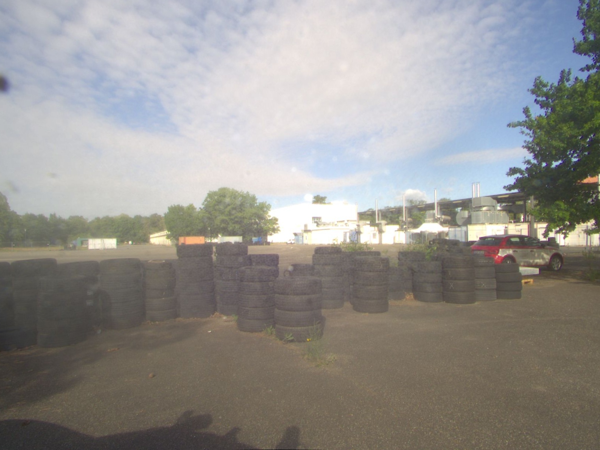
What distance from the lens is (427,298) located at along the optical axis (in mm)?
8448

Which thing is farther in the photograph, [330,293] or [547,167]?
[547,167]

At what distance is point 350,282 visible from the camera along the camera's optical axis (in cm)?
792

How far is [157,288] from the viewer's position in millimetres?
6308

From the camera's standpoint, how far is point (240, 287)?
562 cm

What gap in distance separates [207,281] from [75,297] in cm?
222

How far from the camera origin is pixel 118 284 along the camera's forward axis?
5.80 meters

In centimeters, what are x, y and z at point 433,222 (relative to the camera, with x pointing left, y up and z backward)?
(-2296, 31, -6524)

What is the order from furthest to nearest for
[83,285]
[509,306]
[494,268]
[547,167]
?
[547,167], [494,268], [509,306], [83,285]

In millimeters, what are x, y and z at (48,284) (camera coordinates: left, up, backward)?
(3465, -785, -4864)

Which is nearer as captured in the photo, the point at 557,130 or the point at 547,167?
the point at 557,130

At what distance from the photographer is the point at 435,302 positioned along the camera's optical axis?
843 cm

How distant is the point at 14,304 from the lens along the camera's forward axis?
5.39 metres

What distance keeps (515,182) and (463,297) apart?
23.2 feet

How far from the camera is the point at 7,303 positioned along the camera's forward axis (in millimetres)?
5336

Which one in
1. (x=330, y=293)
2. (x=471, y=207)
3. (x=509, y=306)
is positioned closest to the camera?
(x=330, y=293)

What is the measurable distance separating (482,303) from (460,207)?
6102 cm

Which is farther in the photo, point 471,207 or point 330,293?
point 471,207

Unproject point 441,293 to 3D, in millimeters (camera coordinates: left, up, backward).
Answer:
(-3188, -1501, -8531)

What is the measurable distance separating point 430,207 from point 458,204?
20.2 ft

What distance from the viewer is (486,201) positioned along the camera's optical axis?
53.6 metres

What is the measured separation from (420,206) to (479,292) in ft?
203

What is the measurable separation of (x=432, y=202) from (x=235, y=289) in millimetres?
62644
